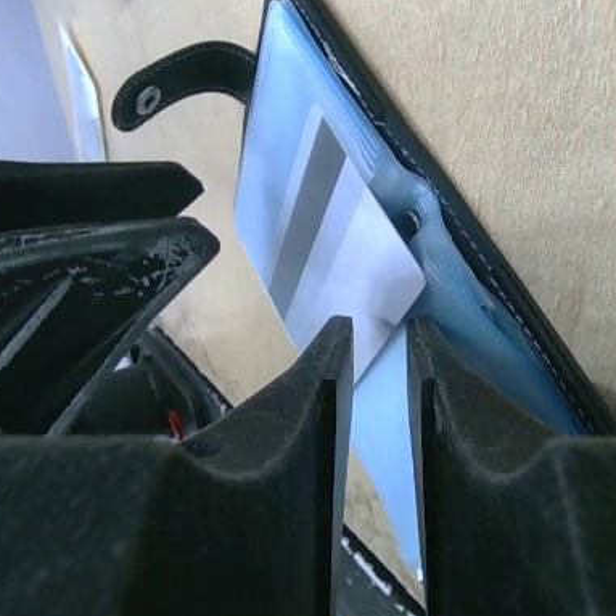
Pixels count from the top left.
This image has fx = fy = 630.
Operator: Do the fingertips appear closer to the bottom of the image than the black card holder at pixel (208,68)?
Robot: yes
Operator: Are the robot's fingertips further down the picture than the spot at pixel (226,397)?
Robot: no
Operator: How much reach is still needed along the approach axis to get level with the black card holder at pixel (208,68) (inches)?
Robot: 3.1 in
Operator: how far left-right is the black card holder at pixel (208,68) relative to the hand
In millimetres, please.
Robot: left by 50 mm
